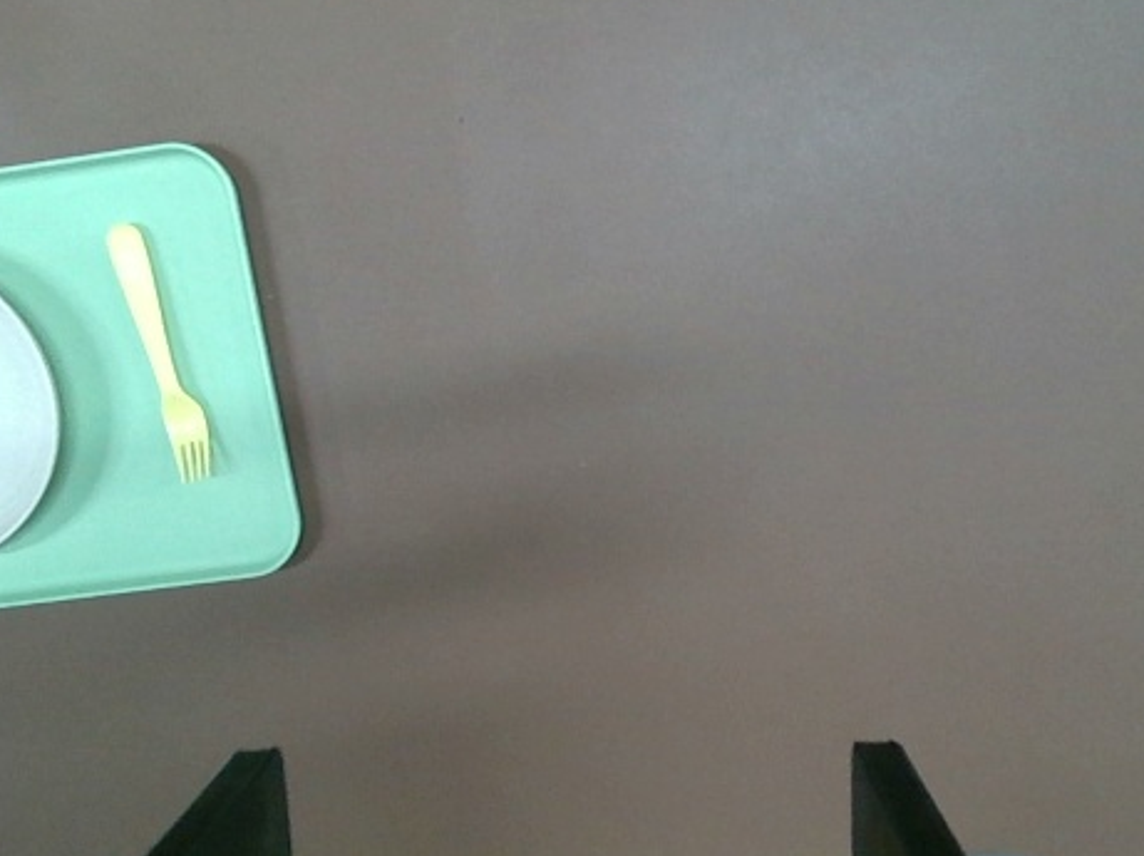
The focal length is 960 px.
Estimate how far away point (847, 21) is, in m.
0.541
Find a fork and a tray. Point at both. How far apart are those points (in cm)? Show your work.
Fork: pixel (127, 249), depth ≈ 56.8 cm
Tray: pixel (117, 527), depth ≈ 60.1 cm
Offset across the image ≈ 17.1 cm
Depth offset = 60.1 - 56.8 = 3.3 cm
Total distance = √(offset across the image² + depth offset²) = √(17.1² + 3.3²) = 17.4 cm
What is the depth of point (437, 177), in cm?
56.2
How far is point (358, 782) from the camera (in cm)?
62.8
